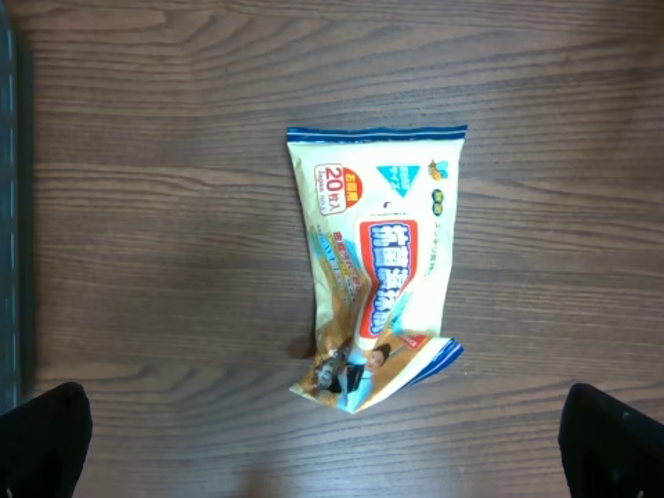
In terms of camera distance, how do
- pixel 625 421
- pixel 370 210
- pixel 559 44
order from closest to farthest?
pixel 625 421
pixel 370 210
pixel 559 44

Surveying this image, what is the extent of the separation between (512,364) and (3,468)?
37.4 cm

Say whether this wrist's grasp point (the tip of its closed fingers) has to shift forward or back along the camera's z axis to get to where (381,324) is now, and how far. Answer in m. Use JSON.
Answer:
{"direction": "forward", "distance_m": 0.224}

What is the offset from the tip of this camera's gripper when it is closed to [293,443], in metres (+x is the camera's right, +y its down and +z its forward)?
(-0.027, 0.127, 0.276)

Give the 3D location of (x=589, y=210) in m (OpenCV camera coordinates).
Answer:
(0.212, -0.031, 0.375)

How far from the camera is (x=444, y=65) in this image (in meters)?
0.363

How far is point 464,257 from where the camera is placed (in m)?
0.371

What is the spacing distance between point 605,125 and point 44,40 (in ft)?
1.491

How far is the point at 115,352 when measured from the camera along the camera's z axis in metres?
0.358

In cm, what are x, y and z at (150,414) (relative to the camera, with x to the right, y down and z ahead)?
(-15.0, 13.6, 36.3)

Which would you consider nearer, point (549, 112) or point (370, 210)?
point (370, 210)

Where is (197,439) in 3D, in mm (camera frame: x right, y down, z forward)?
(-111, 157, 366)

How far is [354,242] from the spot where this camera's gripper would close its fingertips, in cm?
23.2

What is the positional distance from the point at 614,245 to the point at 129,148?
40.3 cm

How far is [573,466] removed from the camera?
0.287 ft

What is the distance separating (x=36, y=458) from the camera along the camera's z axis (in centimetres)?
7.8

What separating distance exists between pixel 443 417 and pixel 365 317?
0.129 m

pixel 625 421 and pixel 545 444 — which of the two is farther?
pixel 545 444

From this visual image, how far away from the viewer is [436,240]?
1.101ft

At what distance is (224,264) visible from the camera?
0.360 meters

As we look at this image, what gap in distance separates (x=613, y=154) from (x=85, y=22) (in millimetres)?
438

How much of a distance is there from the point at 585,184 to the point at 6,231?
44.1 cm

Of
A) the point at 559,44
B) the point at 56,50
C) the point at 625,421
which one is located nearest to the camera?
the point at 625,421

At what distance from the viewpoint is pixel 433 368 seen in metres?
0.342

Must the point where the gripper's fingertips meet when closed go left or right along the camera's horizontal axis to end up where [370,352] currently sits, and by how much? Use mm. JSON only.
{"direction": "right", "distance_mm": 32}

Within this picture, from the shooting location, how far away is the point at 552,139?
370 millimetres

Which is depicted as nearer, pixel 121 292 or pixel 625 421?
pixel 625 421
